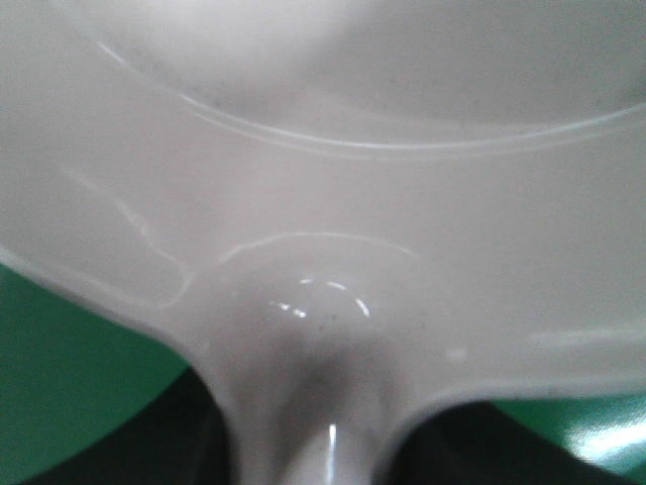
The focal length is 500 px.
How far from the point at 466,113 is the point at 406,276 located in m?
0.037

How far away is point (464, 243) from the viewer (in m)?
0.100

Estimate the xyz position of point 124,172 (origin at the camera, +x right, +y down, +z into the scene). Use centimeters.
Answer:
(-3.7, -1.0, 10.0)

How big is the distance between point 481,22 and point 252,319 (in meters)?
0.073

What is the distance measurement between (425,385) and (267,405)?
0.028m

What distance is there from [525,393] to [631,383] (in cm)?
2.4

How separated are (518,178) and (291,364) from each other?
59 millimetres

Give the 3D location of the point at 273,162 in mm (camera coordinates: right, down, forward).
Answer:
(-8, -13, 109)

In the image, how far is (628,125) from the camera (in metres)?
0.100

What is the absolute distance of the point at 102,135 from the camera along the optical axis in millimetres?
102

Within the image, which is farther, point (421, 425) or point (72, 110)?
point (72, 110)

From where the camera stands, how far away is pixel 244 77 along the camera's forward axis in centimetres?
10.9

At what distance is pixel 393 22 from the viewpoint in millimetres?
101

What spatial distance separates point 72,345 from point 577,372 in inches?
8.42

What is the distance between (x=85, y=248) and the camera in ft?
0.312

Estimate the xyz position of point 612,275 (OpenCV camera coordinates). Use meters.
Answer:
(0.056, 0.010, 0.092)

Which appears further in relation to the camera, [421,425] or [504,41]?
[504,41]

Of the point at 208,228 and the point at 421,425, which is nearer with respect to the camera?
the point at 421,425

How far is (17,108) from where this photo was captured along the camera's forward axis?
9.6 centimetres

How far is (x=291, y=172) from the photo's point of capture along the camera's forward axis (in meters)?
0.109

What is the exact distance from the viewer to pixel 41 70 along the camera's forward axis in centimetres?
10.1
